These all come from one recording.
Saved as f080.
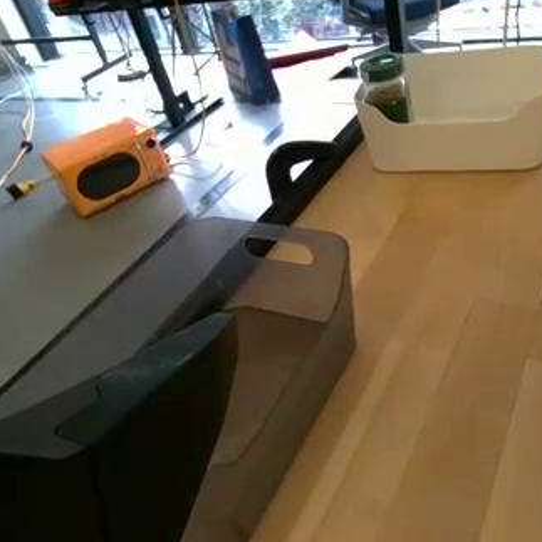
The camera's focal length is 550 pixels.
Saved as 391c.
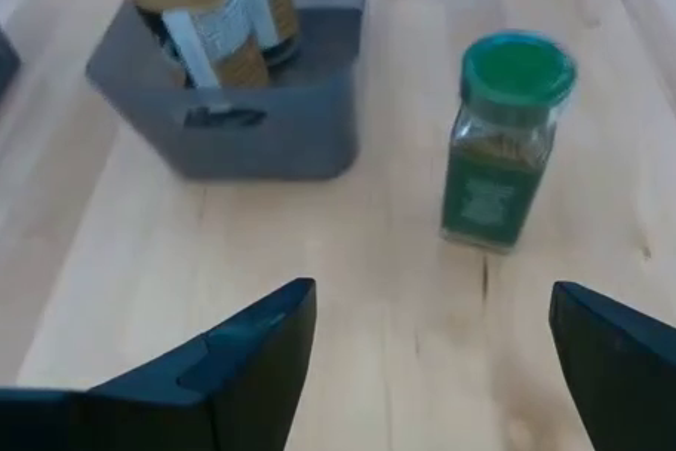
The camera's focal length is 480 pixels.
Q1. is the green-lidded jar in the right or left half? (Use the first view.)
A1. right

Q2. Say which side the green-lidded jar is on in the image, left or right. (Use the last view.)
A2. right

